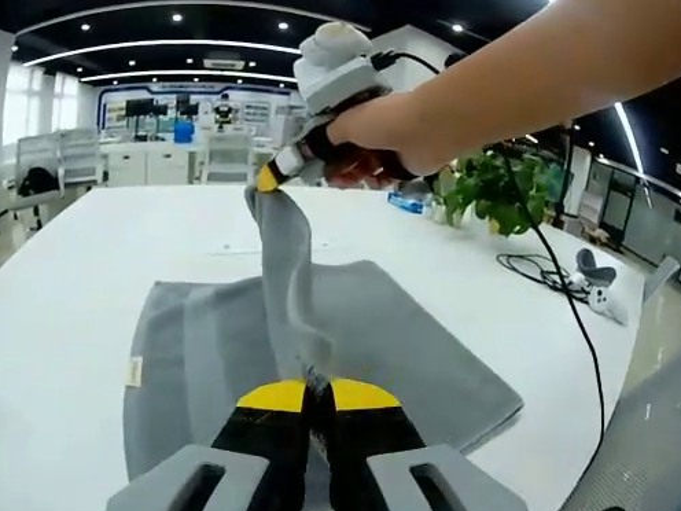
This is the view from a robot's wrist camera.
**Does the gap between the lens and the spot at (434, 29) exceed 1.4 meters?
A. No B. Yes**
B

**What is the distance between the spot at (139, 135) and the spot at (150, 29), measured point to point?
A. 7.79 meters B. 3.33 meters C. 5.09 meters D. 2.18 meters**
D

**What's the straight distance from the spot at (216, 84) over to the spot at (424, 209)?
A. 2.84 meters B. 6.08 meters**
B

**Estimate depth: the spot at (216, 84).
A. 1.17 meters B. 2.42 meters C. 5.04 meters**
C

